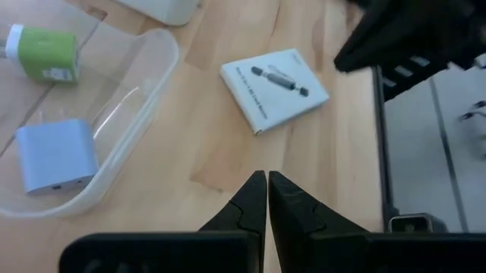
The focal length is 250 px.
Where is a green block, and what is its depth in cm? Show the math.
Location: (42, 55)
Opposite edges: (38, 79), (46, 28)
Size in pixels = √((46 - 38)² + (79 - 28)²) = 52 px
Physical size ≈ 3.9 cm
Distance = focal length · physical size / size in pixels = 250 · 3.9 / 52 = 18.8 cm
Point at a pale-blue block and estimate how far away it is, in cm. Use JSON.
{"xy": [55, 155], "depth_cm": 16.1}
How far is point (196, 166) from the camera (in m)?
0.226
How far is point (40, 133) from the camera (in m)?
0.162
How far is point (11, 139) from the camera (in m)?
0.180
